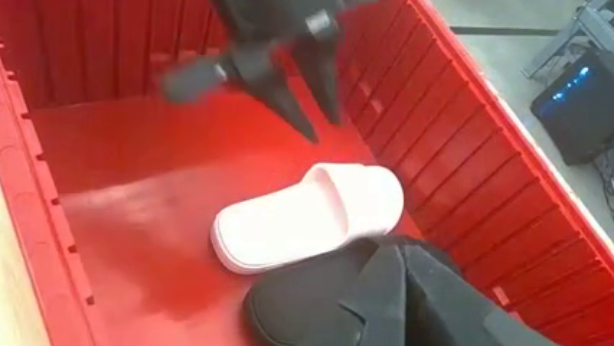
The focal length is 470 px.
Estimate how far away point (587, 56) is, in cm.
275.8
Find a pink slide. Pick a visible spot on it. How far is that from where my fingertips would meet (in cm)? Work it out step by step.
Where the fingertips would meet: pixel (401, 278), depth ≈ 10.9 cm
Pink slide: pixel (307, 214), depth ≈ 53.2 cm
Ahead = object depth − fingertip depth = 53.2 − 10.9 = 42.3 cm
Right of the fingertips ≈ -6.5 cm
Down from the fingertips ≈ 0.0 cm
Total distance = √(ahead² + right² + down²) = √(42.3² + (-6.5)² + 0.0²) = 42.8 cm
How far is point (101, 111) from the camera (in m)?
0.523
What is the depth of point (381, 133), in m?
0.647
